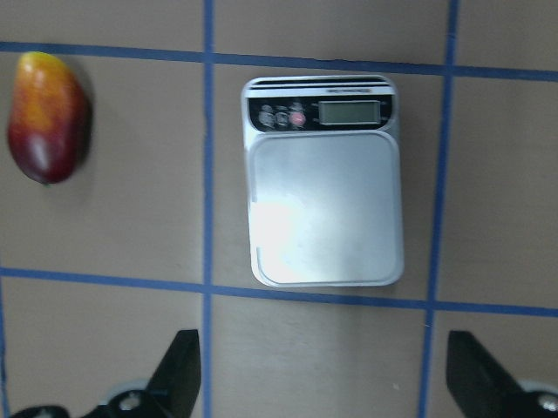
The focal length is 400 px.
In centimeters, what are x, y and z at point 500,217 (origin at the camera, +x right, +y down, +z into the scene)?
(22.6, 0.7, 41.8)

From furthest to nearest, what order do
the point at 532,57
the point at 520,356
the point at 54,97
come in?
1. the point at 520,356
2. the point at 532,57
3. the point at 54,97

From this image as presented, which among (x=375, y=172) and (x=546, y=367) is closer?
(x=375, y=172)

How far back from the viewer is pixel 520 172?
0.41 metres

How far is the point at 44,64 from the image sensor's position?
1.217 feet

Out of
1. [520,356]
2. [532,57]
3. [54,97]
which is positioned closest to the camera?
[54,97]

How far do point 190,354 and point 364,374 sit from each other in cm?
35.7

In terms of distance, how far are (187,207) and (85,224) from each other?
110 mm

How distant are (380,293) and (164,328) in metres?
0.24

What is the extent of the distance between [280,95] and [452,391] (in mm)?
307

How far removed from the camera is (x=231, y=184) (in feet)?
1.38

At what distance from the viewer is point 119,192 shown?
42.3 cm

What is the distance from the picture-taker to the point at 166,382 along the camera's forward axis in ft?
0.37

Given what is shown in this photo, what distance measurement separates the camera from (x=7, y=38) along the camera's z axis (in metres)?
0.40

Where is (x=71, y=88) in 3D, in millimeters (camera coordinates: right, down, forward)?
(-198, -116, 383)

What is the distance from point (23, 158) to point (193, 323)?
0.761 ft

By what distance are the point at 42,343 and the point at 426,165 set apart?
457 mm

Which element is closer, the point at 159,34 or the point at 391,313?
the point at 159,34

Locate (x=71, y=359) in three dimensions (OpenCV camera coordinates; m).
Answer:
(-0.233, 0.165, 0.448)

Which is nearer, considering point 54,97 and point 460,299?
point 54,97

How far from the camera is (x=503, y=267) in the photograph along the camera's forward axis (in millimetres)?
425

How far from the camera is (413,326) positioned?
43.6 cm

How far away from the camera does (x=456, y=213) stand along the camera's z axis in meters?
0.42
